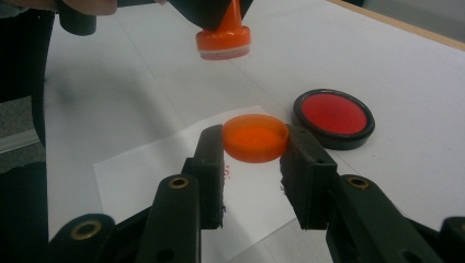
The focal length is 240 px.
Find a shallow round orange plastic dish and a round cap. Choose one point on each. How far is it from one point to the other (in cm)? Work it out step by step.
Shallow round orange plastic dish: pixel (262, 149), depth ≈ 8.0 cm
Round cap: pixel (330, 112), depth ≈ 20.8 cm
Gap in the image plane ≈ 7.9 cm
Depth gap = 20.8 - 8.0 = 12.8 cm
Straight-line distance = √(gap in the image plane² + depth gap²) = √(7.9² + 12.8²) = 15.0 cm
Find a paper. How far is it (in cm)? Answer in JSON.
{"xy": [129, 174], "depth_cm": 17.2}
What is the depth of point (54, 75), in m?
0.259
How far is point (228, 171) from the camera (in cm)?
17.5
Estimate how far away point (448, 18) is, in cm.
121.4
